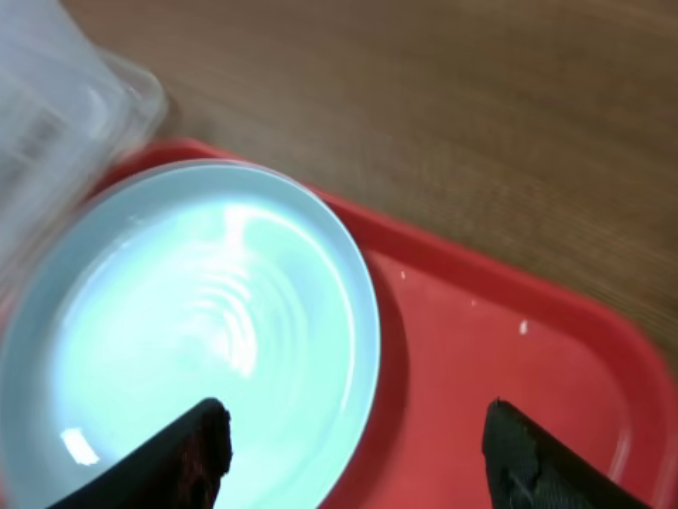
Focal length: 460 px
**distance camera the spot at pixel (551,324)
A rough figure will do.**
The camera is separated from the spot at pixel (551,324) by 20 cm.

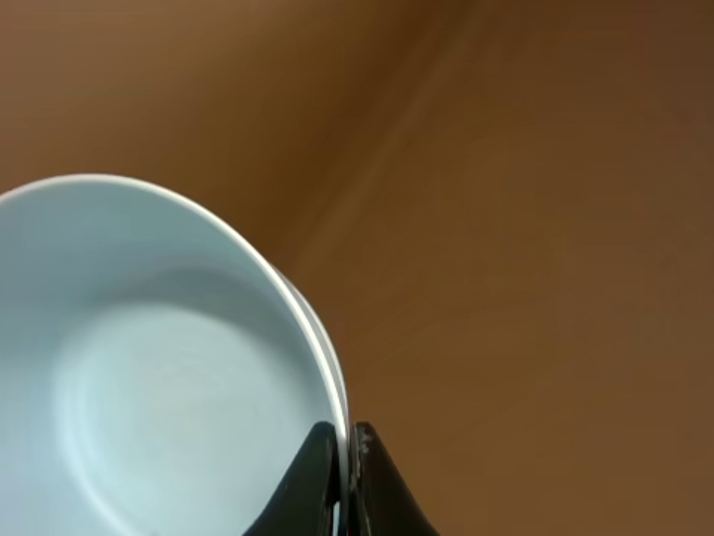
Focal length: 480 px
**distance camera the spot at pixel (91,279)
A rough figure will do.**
The camera is separated from the spot at pixel (91,279) by 12 cm.

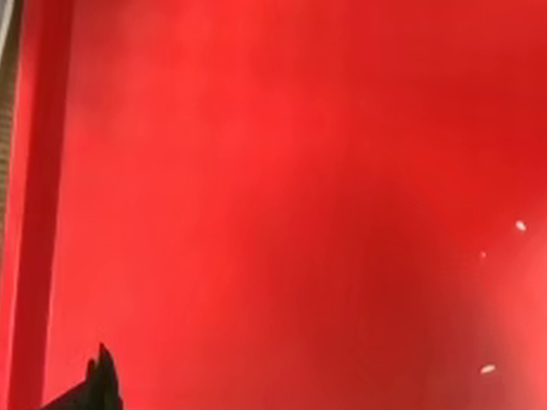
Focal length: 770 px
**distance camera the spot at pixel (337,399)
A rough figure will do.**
The camera is separated from the spot at pixel (337,399) by 29 cm.

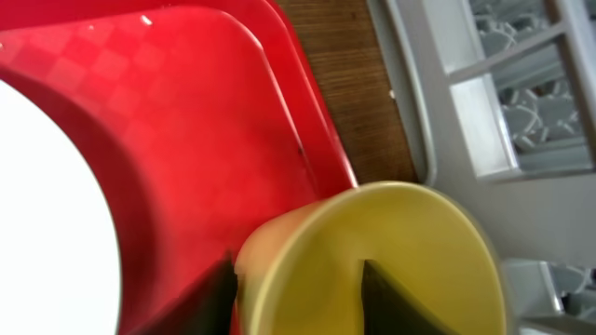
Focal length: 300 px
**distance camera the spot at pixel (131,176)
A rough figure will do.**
The camera is separated from the spot at pixel (131,176) by 14 cm.

